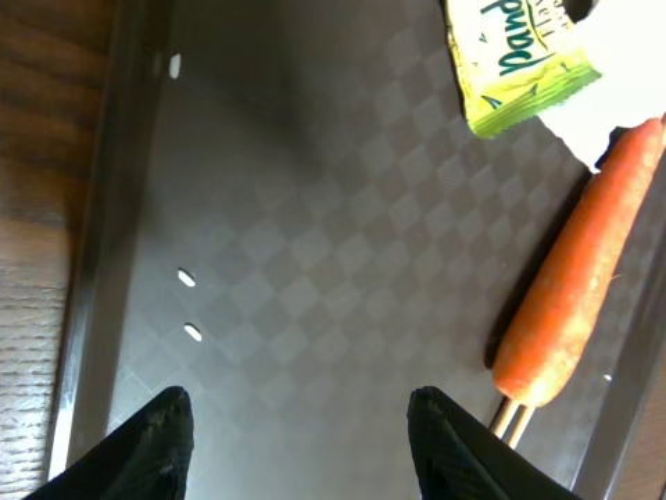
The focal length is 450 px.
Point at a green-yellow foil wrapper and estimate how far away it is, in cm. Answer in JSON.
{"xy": [523, 68], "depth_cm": 16.5}
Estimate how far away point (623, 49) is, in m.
0.172
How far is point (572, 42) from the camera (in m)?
0.167
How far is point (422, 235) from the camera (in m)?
0.173
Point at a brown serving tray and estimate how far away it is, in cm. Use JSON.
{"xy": [301, 181], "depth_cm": 14.6}
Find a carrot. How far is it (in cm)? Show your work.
Pixel: (554, 321)
Endpoints: (515, 400), (655, 119)
Apparent size = √((655 − 515)² + (400 − 119)²) = 314 px
Real size ≈ 13.8 cm
Distance from the camera = focal length × real size ÷ apparent size = 450 × 13.8 ÷ 314 = 19.8 cm
